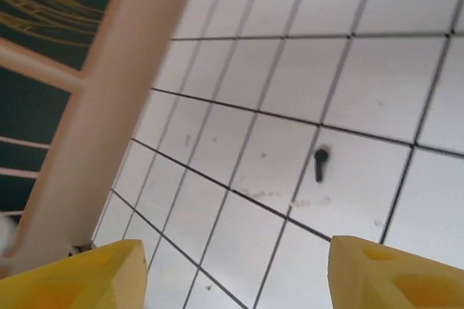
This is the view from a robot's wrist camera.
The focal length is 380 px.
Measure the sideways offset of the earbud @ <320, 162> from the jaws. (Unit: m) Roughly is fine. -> 0.09 m right
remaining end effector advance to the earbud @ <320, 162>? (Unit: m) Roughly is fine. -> about 0.24 m
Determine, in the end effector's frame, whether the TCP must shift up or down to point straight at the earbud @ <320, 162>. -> down
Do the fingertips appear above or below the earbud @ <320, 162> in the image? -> below
